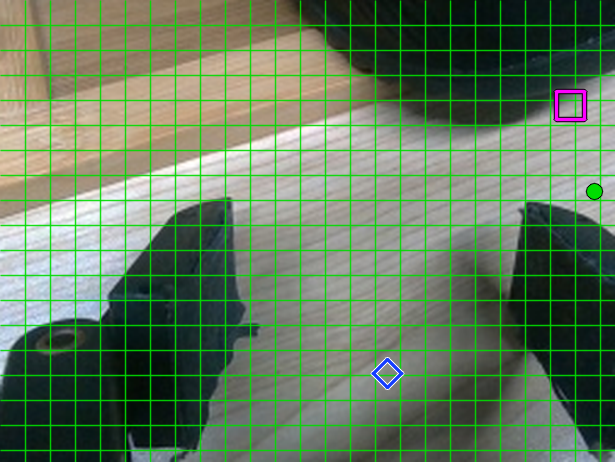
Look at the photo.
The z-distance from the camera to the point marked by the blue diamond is 10 cm.
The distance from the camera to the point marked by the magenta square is 13 cm.
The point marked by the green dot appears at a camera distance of 12 cm.
